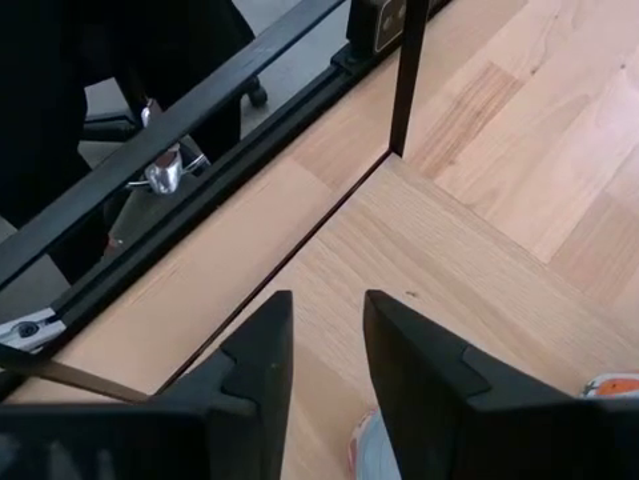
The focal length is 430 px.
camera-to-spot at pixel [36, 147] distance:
585 mm.
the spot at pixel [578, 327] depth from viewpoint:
242 mm.
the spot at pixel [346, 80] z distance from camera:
344 mm.
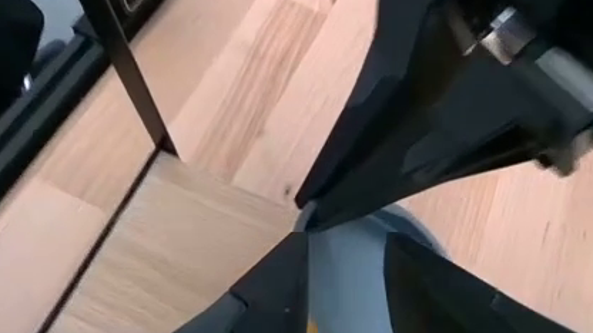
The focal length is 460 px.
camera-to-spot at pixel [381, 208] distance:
154 mm.
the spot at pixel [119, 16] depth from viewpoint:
271 mm.
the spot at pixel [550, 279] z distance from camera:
257 mm.
